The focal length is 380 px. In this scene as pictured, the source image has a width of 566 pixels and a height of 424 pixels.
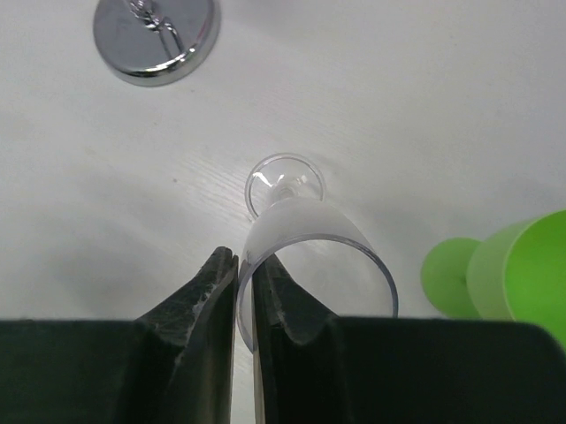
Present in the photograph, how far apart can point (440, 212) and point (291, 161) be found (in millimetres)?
152

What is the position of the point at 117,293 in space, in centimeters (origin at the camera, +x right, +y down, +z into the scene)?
(-17.4, 8.6, 38.6)

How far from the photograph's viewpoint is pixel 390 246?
1.228 feet

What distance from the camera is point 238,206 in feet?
1.280

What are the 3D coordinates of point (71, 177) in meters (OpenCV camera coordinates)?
(-0.238, -0.039, 0.408)

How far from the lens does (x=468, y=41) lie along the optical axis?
1.303 ft

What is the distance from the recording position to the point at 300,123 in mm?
398

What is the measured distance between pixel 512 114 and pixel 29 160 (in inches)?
20.29

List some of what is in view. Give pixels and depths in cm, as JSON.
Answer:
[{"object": "green cup", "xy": [550, 283], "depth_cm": 26.9}]

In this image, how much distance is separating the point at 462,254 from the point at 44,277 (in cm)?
42.8

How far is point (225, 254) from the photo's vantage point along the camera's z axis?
130 millimetres

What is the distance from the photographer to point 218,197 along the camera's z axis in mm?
393

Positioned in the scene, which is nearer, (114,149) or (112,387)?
(112,387)

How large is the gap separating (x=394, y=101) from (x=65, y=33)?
15.42 inches

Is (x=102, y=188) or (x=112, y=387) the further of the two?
(x=102, y=188)

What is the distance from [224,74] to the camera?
1.351 ft

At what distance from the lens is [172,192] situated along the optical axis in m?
0.397
